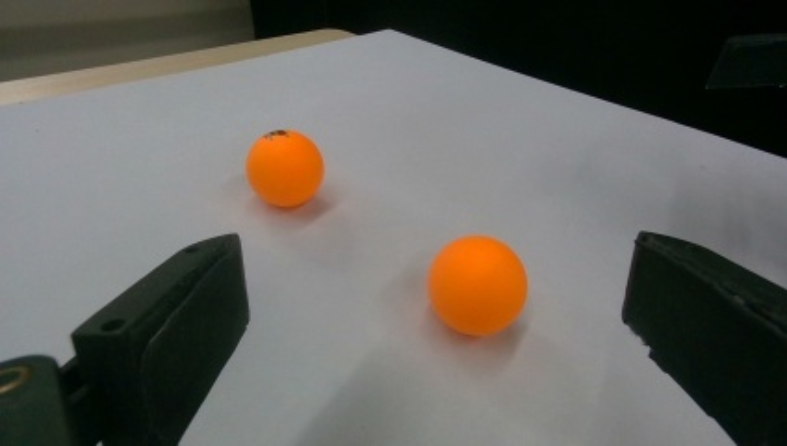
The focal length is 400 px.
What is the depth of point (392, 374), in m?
0.152
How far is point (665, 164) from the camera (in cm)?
32.1
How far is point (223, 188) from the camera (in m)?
0.228
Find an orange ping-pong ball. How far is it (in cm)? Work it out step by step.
Position in the image: (476, 272)
Edges: (477, 236), (477, 335)
Apparent span = 335 - 236 = 99 px
Physical span ~ 3.8 cm
Depth = focal length * physical span / apparent span = 400 * 3.8 / 99 = 15.4 cm
